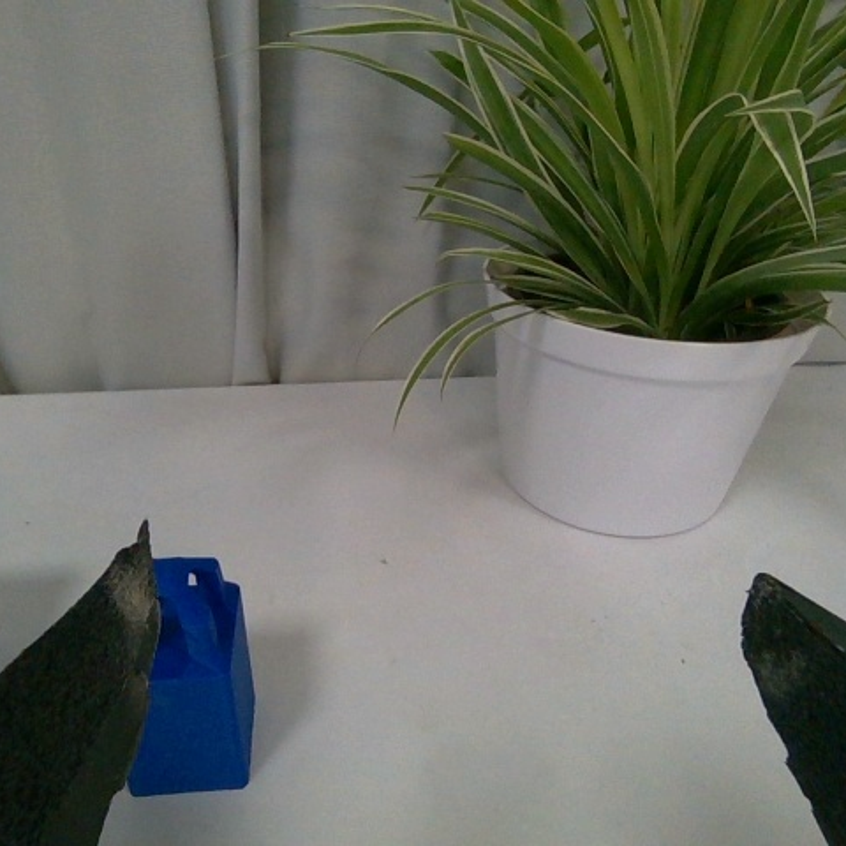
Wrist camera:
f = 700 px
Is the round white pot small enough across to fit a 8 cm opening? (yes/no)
no
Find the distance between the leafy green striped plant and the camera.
31.7 cm
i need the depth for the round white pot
35.8 cm
